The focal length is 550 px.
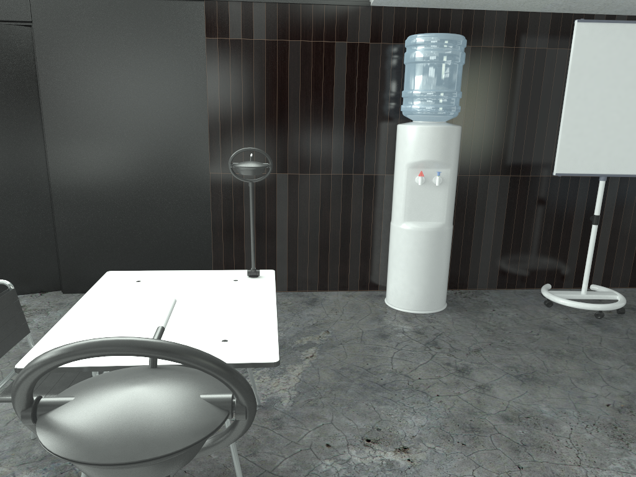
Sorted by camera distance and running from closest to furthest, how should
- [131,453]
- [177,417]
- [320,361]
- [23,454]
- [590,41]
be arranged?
[131,453]
[177,417]
[23,454]
[320,361]
[590,41]

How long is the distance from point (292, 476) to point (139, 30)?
2.90 meters

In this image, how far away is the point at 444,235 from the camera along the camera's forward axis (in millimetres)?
3599

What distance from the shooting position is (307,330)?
341cm

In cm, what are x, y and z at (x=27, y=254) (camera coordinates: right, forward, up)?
(-204, 387, -12)

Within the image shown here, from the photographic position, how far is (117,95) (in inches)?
144

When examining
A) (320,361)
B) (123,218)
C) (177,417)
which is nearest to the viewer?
(177,417)

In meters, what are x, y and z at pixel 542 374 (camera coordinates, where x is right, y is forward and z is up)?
(1.18, 2.90, -0.71)

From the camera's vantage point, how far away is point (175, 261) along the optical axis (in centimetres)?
397

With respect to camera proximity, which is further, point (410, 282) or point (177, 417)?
point (410, 282)

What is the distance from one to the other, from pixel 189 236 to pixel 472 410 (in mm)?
2291

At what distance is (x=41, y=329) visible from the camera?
10.9ft

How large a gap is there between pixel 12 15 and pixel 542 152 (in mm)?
3673

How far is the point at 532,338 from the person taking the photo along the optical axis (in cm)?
334

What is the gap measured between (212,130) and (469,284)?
2.22 metres

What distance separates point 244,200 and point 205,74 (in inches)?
34.9

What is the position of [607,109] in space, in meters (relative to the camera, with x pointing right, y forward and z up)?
(1.86, 3.54, 0.83)

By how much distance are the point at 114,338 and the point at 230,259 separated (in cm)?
372

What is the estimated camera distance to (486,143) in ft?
12.9

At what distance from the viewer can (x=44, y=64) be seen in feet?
11.7

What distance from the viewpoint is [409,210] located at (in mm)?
3583

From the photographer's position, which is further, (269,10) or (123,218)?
(123,218)

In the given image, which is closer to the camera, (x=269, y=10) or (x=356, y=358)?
(x=356, y=358)
